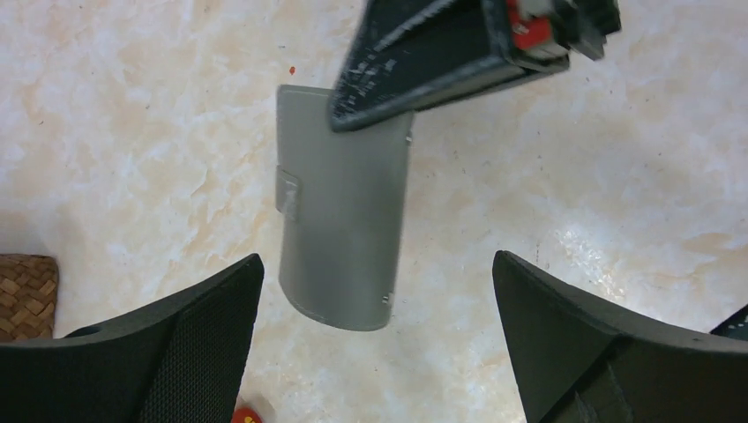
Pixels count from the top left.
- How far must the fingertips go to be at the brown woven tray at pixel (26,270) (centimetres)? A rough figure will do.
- I'd put it at 31 centimetres.
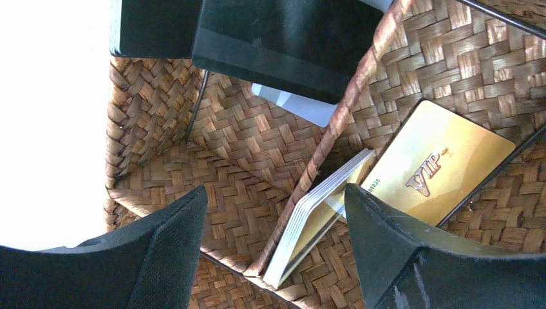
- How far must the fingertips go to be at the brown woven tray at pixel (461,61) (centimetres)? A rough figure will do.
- I'd put it at 12 centimetres.
